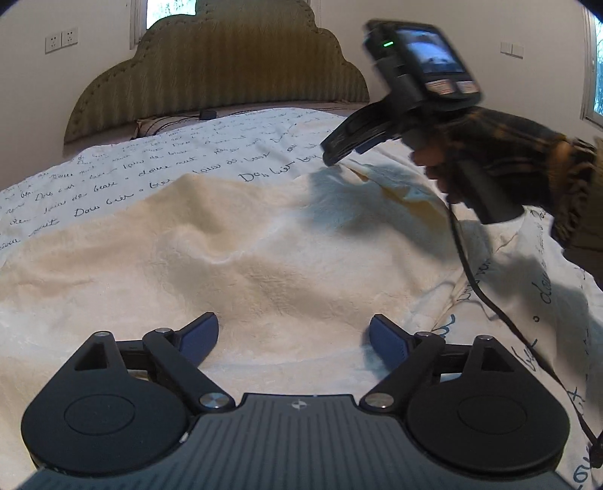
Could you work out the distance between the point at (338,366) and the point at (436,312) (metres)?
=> My estimate is 0.069 metres.
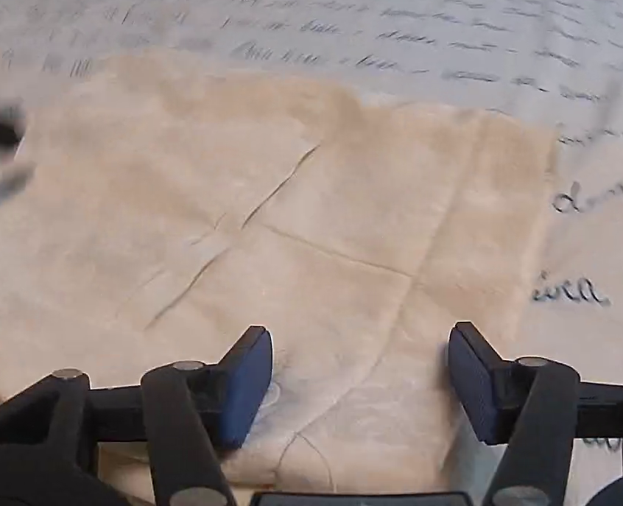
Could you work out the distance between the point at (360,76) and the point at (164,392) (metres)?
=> My estimate is 0.325 metres.
